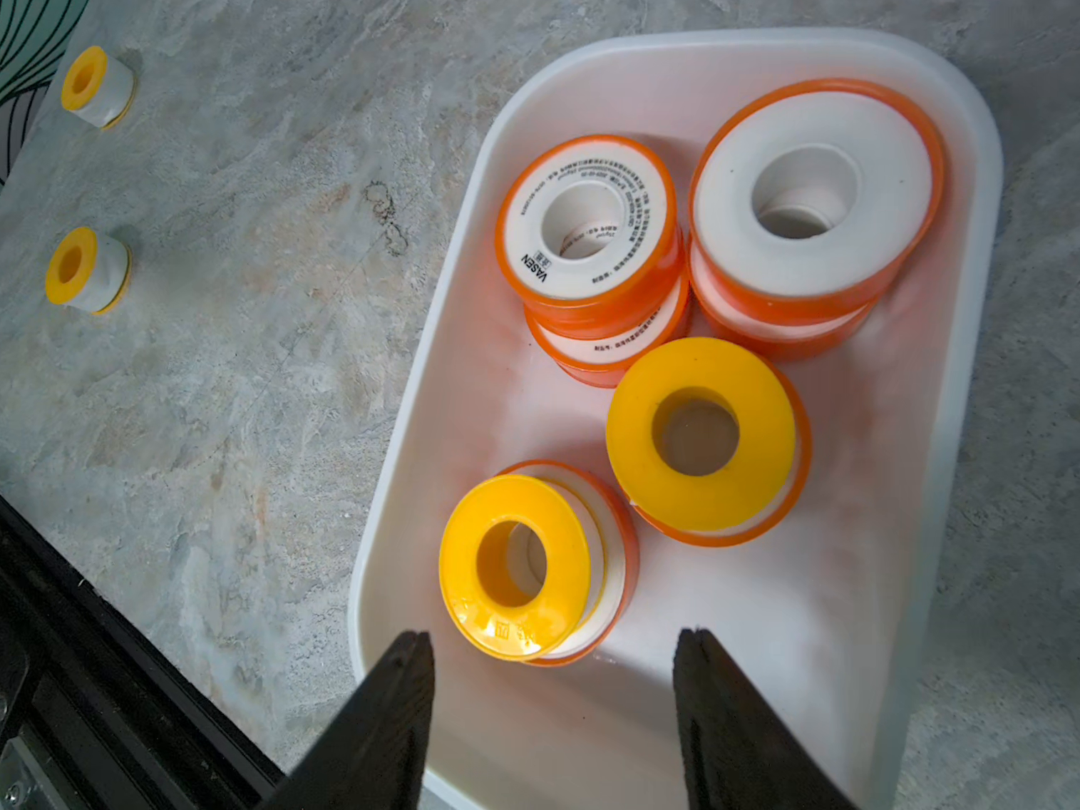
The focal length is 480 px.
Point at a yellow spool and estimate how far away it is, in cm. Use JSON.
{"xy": [712, 505], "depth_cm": 14.7}
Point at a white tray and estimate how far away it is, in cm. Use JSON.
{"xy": [812, 600], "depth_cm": 17.3}
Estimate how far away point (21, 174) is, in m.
0.46
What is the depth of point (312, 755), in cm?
6.5
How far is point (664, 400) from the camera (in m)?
0.16
